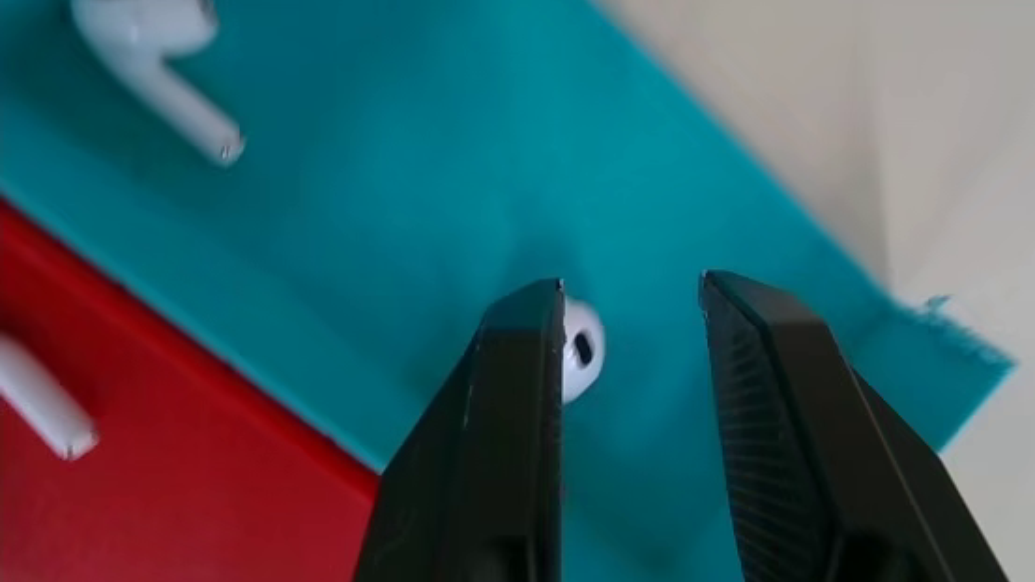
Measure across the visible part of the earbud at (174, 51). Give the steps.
Physical size ≈ 1.8 cm
Opposite edges: (130, 91), (215, 17)
Size in the image = √((215 − 130)² + (91 − 17)²) = 113 px
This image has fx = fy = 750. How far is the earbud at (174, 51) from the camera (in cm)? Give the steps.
Depth = focal length × physical size / size in the image = 750 × 1.8 / 113 = 11.9 cm
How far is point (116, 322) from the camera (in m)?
0.125
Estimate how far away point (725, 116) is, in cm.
16.6
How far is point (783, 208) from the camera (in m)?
0.165
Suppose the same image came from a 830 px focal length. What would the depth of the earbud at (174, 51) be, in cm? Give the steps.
Depth = focal length × physical size / size in the image = 830 × 1.8 / 113 = 13.2 cm
